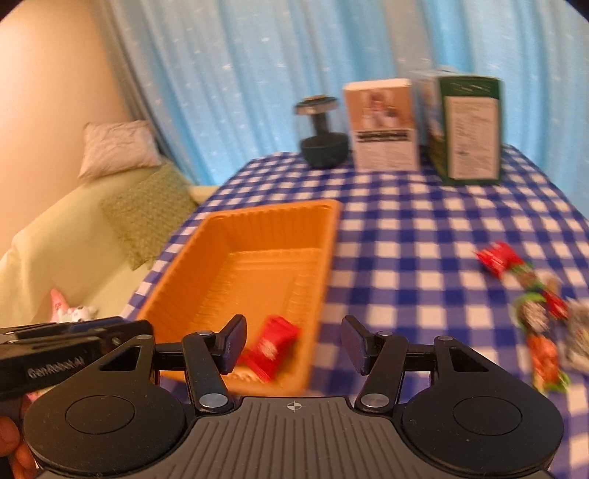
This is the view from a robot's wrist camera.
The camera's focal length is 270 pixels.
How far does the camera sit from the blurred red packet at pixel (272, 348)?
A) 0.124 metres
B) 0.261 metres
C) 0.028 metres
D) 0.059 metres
B
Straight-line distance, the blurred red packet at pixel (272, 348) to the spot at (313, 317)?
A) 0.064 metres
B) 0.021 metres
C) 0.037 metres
A
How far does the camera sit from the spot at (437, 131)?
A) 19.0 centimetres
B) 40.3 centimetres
B
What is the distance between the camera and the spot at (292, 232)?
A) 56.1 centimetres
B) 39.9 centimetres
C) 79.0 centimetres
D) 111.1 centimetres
B
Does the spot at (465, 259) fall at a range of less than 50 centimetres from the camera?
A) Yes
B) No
A
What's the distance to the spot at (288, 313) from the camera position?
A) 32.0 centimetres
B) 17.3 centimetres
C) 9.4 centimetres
A
